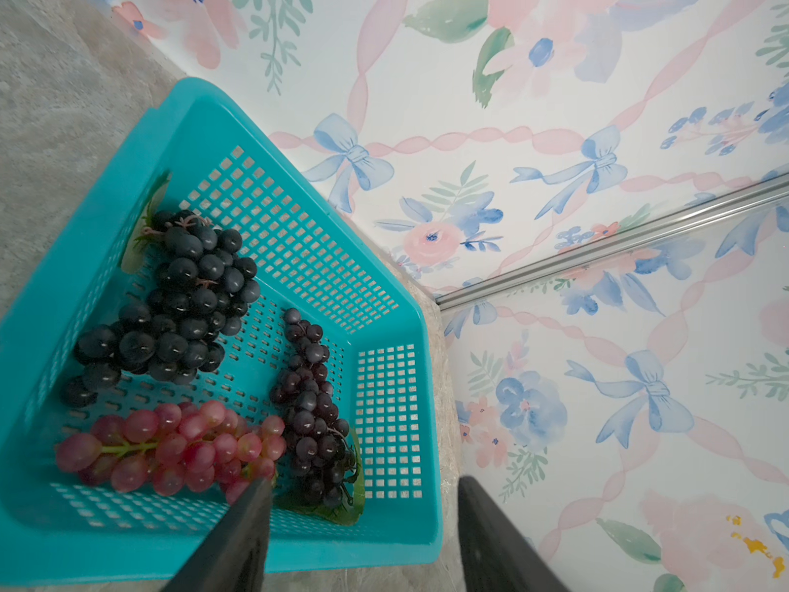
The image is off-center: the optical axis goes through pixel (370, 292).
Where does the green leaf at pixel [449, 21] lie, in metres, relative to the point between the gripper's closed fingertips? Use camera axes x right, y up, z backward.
0.090, 0.333, -0.261
